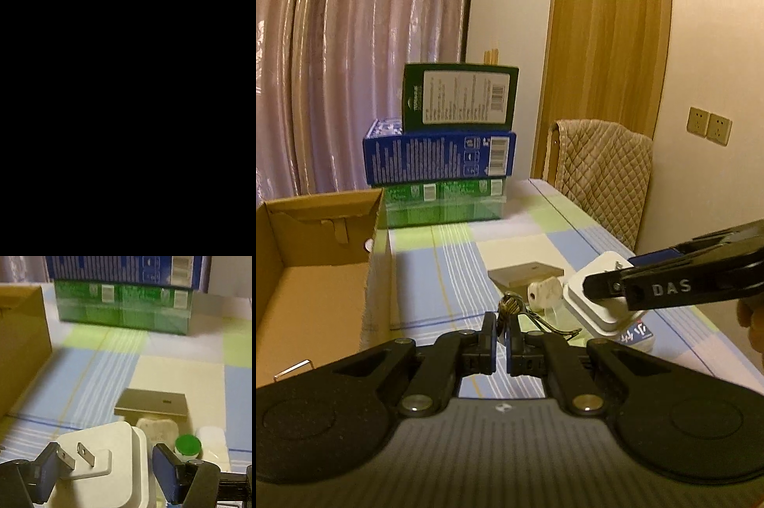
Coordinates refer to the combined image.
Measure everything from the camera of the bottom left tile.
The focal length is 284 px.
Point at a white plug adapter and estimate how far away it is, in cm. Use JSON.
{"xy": [97, 491], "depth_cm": 11.9}
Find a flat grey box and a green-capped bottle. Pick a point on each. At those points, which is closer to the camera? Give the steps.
Flat grey box: at (153, 404), depth ≈ 35.3 cm
Green-capped bottle: at (188, 446), depth ≈ 30.1 cm
Comparison: 30.1 < 35.3
Answer: green-capped bottle
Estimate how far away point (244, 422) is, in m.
0.355
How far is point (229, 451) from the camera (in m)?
0.324
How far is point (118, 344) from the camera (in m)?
0.503
